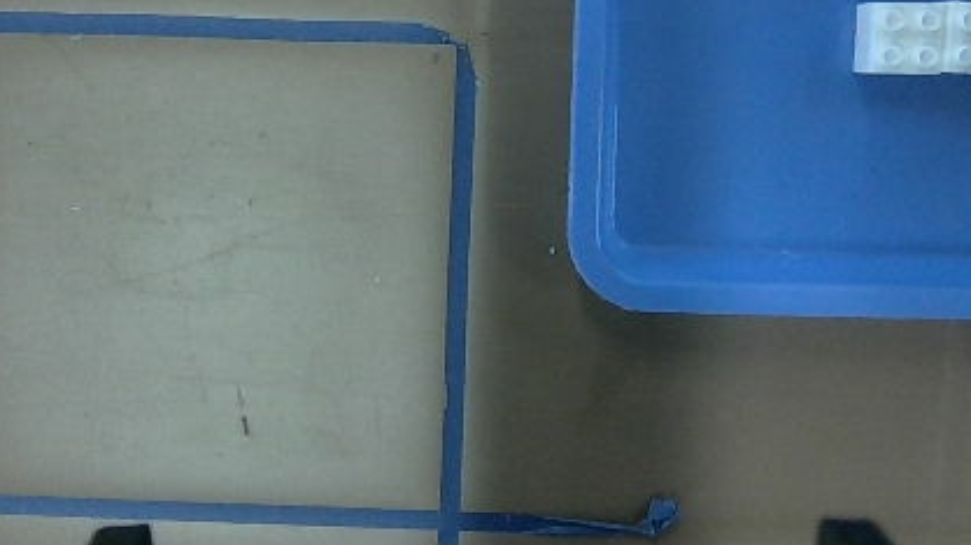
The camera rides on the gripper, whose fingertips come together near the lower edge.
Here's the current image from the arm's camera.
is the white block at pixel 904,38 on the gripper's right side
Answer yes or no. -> yes
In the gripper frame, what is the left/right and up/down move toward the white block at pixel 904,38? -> 8.2 in right, 2.7 in up
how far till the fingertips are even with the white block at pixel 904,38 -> around 13.3 in
